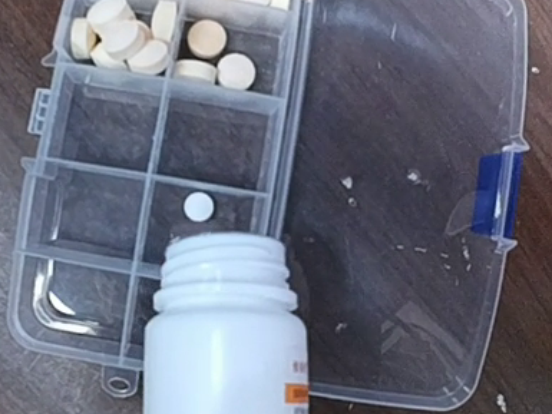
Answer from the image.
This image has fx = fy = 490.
Along the viewing direction, how far away is the surface at 257,78?
Approx. 13.7 cm.
How far does the surface at 343,344 lie from the point of view of this shot?
Approx. 14.8 cm.
What is the depth value of the surface at 439,396?
Approx. 15.4 cm.
